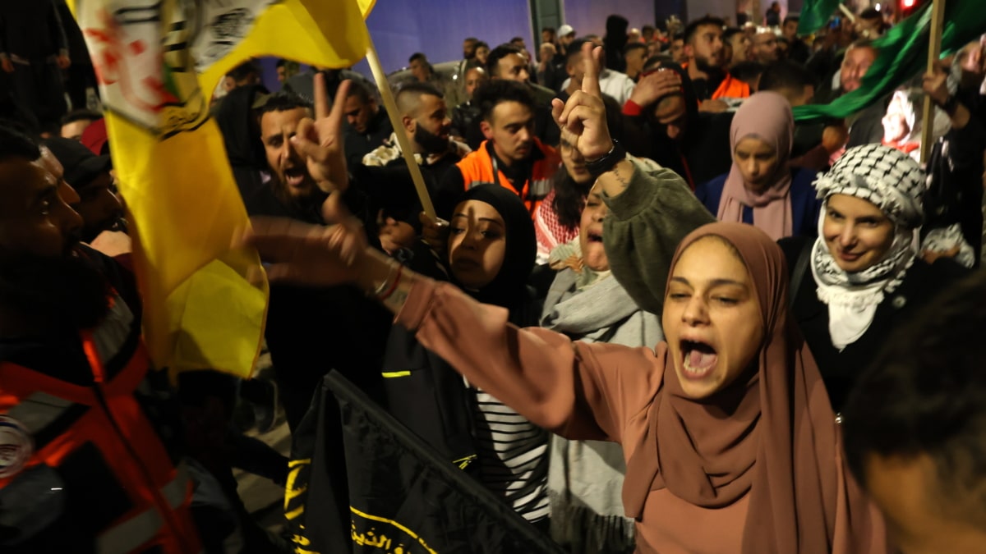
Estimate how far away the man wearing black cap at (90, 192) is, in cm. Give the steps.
Endpoints: (50, 137), (91, 242)
True size ≈ 36.5 cm
Apparent size = √((91 − 50)² + (242 − 137)²) = 113 px
Focal length ≈ 710 px
Distance = focal length × true size ÷ apparent size = 710 × 36.5 ÷ 113 = 229.3 cm
